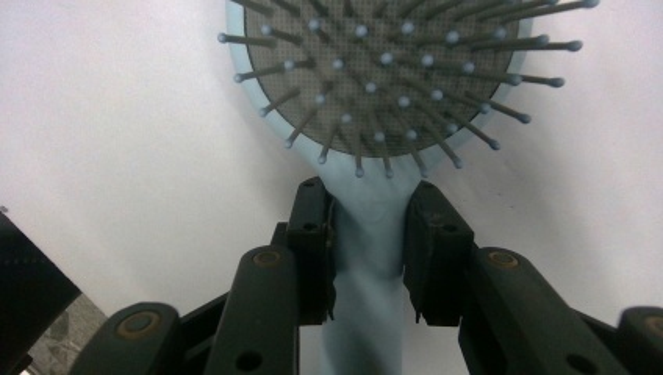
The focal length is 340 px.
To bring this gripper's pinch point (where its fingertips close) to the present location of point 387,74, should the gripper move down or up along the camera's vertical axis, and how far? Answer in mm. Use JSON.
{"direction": "up", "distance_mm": 30}

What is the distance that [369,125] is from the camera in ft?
0.244

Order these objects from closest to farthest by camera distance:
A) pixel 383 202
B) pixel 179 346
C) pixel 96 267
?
pixel 179 346 → pixel 383 202 → pixel 96 267

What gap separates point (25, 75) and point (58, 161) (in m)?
0.024

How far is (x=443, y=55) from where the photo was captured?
0.222ft

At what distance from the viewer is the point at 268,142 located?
0.100 metres

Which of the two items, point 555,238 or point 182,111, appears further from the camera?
point 555,238

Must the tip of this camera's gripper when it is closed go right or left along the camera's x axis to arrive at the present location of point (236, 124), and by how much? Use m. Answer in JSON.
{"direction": "left", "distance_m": 0.036}

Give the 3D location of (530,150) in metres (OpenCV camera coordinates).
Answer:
(0.063, -0.011, 0.106)

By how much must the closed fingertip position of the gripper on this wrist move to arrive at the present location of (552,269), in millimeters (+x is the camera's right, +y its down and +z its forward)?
(69, 23, 7)

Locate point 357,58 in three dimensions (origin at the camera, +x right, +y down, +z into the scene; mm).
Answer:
(5, -26, 69)

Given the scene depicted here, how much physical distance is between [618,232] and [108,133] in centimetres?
16.7

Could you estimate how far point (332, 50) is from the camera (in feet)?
0.225

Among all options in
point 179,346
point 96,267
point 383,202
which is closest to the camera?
point 179,346

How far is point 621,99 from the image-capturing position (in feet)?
0.338

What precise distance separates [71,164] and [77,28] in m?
0.037

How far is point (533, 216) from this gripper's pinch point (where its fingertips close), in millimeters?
59

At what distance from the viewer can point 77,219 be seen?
10.3 cm

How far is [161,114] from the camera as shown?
0.095 meters

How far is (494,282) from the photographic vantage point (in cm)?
6.3

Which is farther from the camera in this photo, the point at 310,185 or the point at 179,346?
the point at 310,185

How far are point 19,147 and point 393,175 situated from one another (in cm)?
10.4

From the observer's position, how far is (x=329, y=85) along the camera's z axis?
0.233 feet

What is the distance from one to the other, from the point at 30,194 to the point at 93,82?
0.130 feet

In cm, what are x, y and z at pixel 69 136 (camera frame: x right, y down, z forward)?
(-7.4, -1.4, 9.5)

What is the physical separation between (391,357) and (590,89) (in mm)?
98
